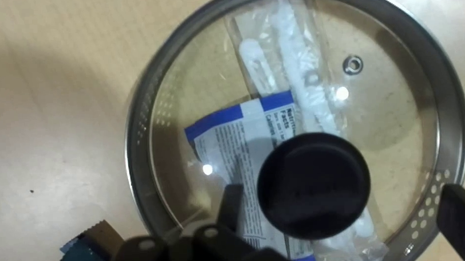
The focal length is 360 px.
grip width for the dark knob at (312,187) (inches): 2.1
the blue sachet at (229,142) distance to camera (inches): 8.8
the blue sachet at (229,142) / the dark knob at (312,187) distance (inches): 3.0
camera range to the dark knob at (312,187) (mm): 169
